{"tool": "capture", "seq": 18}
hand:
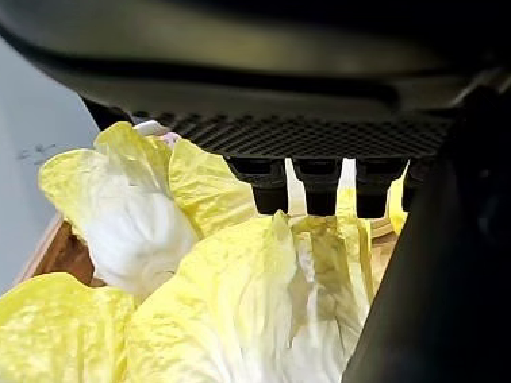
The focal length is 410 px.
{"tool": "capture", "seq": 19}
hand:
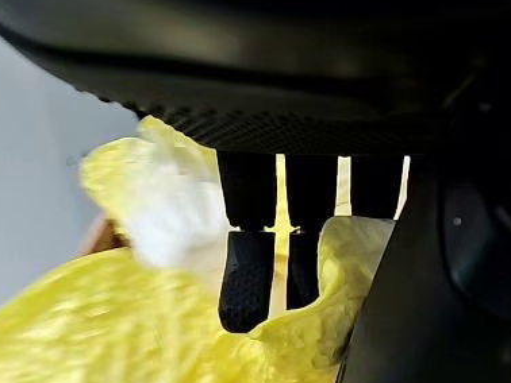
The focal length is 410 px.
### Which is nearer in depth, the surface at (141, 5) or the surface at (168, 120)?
Of the surface at (141, 5) and the surface at (168, 120), the one in front from the camera's view is the surface at (141, 5).

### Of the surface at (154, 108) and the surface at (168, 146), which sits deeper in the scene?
Depth comparison of the surface at (154, 108) and the surface at (168, 146): the farther is the surface at (168, 146).

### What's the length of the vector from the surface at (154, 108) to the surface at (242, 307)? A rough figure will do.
The distance of the surface at (154, 108) from the surface at (242, 307) is about 74 mm.

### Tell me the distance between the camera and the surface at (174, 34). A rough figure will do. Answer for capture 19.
The distance between the lens and the surface at (174, 34) is 56 mm.

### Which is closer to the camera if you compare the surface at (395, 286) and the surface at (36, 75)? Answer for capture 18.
Out of the surface at (395, 286) and the surface at (36, 75), closest to the camera is the surface at (395, 286).

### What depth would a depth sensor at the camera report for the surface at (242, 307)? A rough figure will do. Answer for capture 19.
In camera coordinates, the surface at (242, 307) has a depth of 130 mm.

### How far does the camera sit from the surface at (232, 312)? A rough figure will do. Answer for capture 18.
The range from the camera to the surface at (232, 312) is 181 mm.

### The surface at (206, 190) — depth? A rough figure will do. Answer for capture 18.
The depth at the surface at (206, 190) is 321 mm.

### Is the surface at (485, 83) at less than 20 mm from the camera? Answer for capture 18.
Nope

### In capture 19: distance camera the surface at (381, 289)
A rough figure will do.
The distance between the lens and the surface at (381, 289) is 66 mm.

